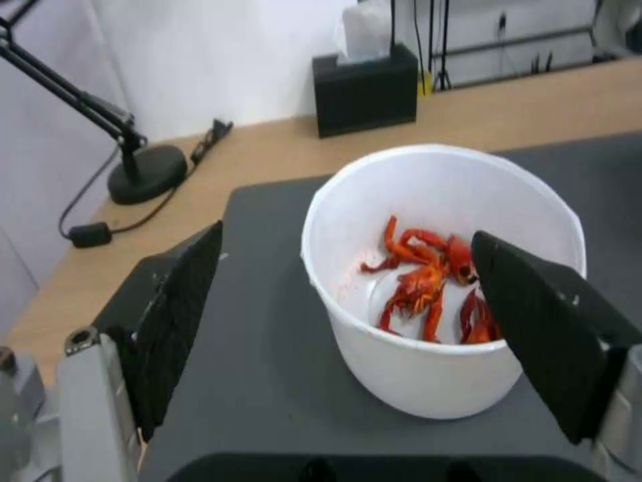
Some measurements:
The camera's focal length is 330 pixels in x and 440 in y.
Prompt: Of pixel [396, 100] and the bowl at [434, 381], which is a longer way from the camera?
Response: pixel [396, 100]

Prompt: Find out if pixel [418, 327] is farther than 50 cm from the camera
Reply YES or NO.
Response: NO

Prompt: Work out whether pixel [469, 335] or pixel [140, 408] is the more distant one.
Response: pixel [469, 335]

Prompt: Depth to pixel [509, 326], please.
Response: about 10.4 cm

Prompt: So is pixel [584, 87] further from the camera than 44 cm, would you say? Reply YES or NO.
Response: YES

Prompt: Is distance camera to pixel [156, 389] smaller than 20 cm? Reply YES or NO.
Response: YES

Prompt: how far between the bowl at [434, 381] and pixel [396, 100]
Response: about 49.0 cm

